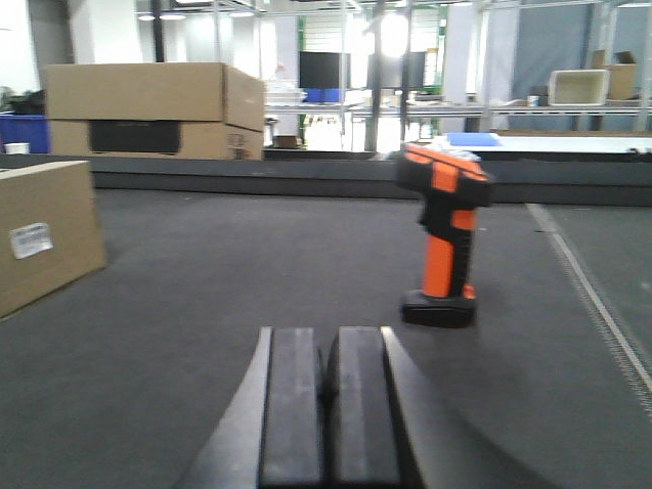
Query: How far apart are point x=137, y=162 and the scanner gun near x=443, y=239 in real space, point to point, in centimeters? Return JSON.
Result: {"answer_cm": 90.1}
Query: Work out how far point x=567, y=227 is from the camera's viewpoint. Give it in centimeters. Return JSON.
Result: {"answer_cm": 84.5}
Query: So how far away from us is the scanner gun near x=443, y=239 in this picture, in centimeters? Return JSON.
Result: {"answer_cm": 47.6}
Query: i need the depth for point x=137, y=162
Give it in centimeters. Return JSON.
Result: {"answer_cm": 116.9}
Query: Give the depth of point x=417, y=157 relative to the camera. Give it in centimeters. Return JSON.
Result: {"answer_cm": 45.7}
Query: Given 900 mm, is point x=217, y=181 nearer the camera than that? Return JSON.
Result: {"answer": false}
